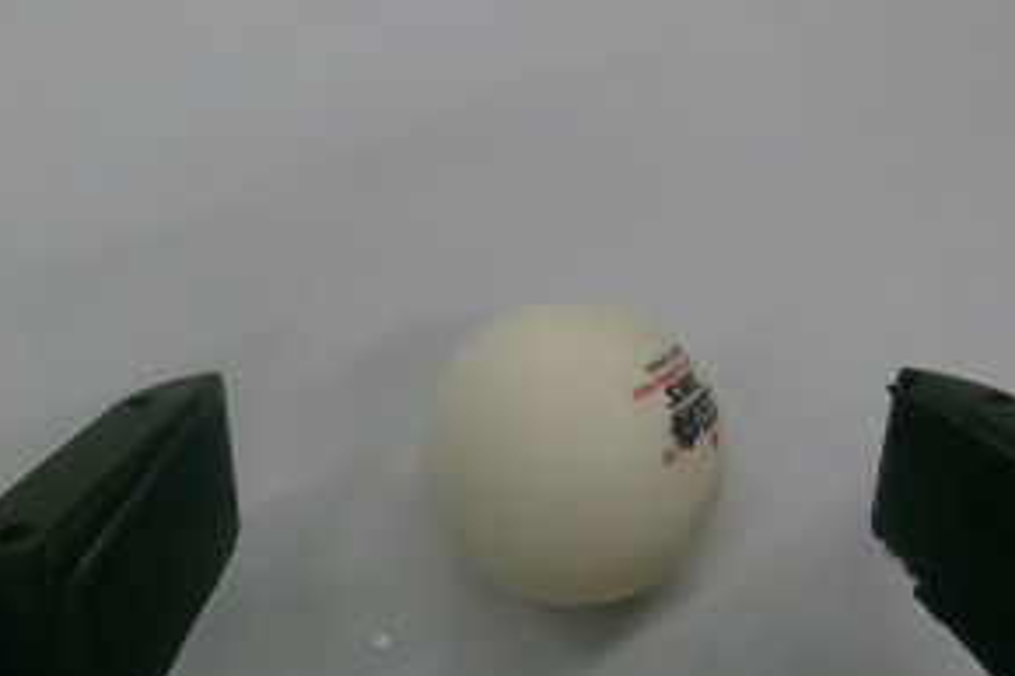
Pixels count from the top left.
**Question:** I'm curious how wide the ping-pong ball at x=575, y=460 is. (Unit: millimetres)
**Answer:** Just about 36 mm.

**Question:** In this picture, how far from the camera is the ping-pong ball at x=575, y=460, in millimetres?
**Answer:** That's 86 mm.

